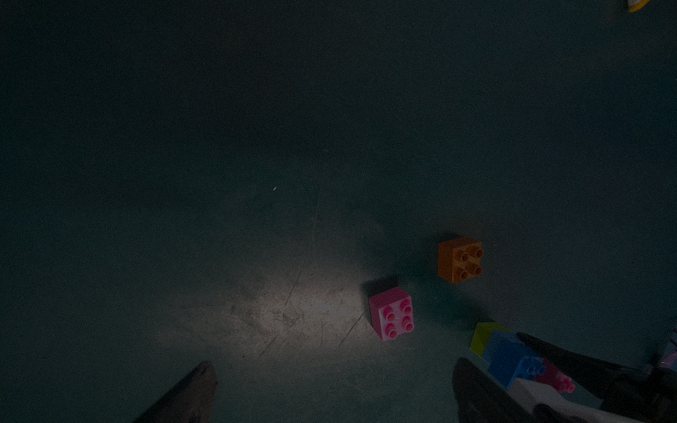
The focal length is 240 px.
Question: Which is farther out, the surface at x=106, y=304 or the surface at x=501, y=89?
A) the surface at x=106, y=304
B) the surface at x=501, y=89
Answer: B)

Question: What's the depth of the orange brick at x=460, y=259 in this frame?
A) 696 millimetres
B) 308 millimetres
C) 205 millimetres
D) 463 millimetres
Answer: C)

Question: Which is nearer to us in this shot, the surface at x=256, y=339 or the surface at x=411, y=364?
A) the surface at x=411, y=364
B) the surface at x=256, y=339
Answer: B)

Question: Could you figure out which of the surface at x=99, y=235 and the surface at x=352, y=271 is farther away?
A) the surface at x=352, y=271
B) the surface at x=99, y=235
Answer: A)

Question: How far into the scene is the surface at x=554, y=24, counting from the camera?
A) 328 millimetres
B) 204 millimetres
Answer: B)

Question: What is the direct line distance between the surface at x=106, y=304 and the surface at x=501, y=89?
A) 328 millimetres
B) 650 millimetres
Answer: A)

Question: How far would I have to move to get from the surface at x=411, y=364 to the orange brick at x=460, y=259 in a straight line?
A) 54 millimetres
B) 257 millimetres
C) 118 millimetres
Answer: C)

